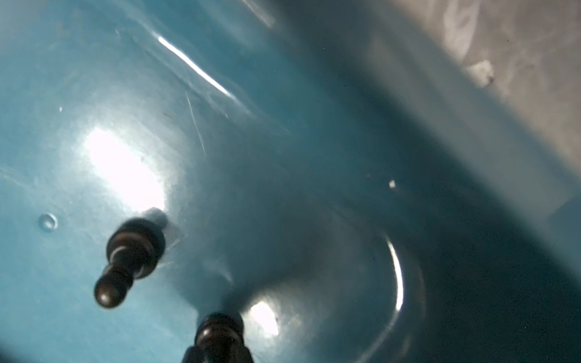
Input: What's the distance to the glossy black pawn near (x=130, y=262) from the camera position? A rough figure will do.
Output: 0.08 metres
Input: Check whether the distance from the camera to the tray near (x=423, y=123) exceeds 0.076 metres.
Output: Yes
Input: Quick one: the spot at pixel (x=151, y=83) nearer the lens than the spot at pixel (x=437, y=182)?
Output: Yes
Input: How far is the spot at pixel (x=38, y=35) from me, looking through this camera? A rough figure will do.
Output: 0.08 metres
